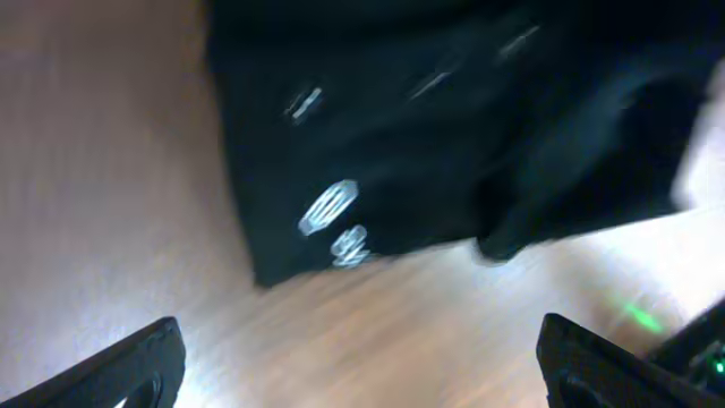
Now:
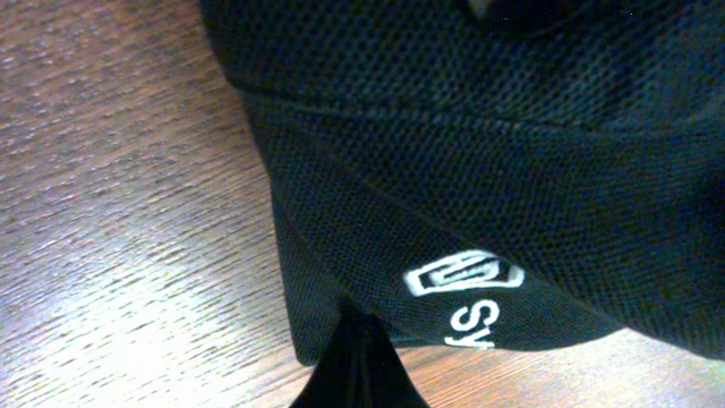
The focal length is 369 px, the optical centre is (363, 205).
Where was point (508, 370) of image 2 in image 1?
[413, 284]
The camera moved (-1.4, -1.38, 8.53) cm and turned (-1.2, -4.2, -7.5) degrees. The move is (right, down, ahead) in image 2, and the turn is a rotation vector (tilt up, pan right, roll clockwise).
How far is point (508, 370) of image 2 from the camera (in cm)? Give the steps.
Same point in image 1: (413, 284)
Lens distortion: small
Corrected for the turn = (413, 284) rotated by (1.2, 4.2, 7.5) degrees = (430, 284)
Parallax in y = 284 - 370 = -86 px
Pixels from centre = 284 - 205 = 79 px
Depth = (focal length · move down - pixels from centre · move ahead) / parallax = (369 · (-1.38) - 79 · 8.53) / (-86) = (-509.22 - 673.87) / (-86) = -1183.09 / (-86) = 13.8 cm
